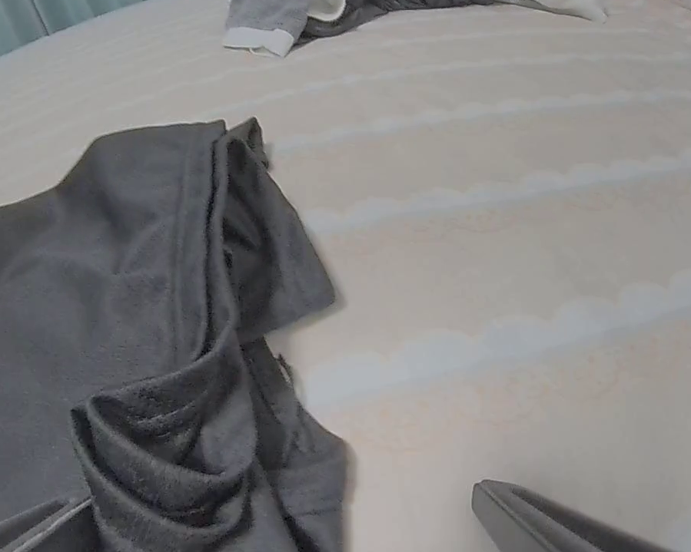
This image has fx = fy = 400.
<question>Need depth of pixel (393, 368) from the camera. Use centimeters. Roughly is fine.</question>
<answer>12 centimeters</answer>
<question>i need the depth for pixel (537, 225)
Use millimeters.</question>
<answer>164 millimeters</answer>
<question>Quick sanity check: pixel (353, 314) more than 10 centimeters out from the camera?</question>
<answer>yes</answer>
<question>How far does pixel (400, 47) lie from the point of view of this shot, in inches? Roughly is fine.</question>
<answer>13 inches</answer>
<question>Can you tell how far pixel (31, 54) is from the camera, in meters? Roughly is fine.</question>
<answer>0.76 meters</answer>
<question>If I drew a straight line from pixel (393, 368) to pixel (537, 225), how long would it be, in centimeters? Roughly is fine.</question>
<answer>9 centimeters</answer>
